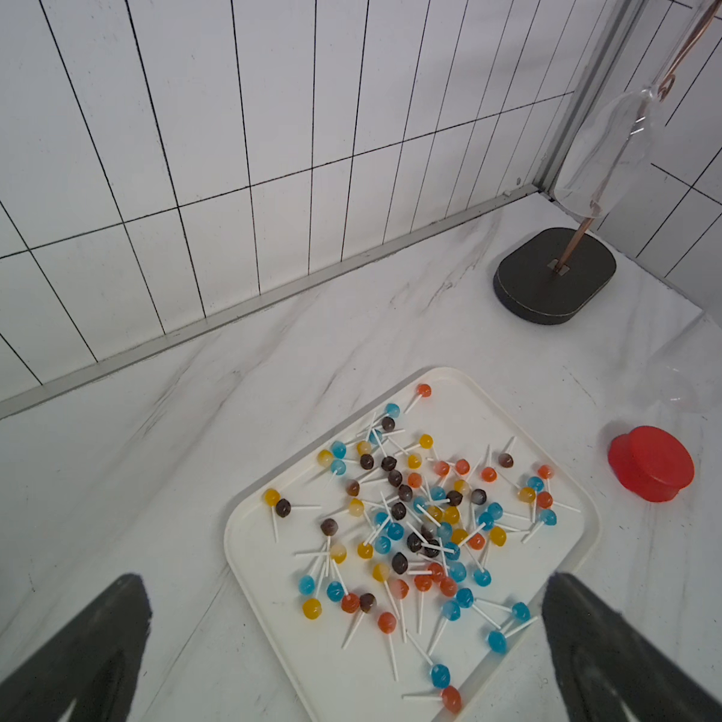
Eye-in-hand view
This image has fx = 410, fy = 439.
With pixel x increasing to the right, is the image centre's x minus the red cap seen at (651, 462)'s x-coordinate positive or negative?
negative
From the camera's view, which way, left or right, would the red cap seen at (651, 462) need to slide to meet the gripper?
left
